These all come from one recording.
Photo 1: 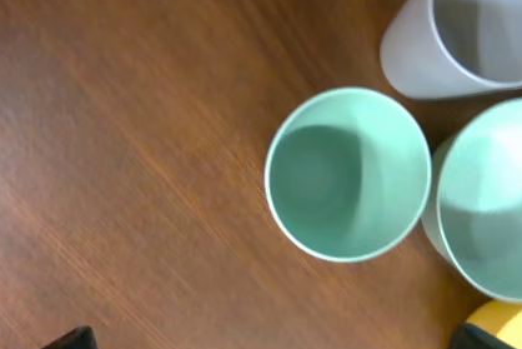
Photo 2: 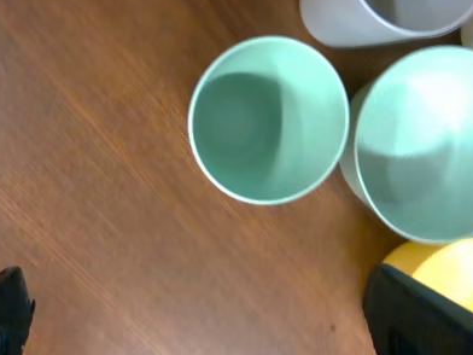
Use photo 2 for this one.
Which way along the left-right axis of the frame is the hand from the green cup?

left

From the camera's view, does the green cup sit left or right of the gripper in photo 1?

right

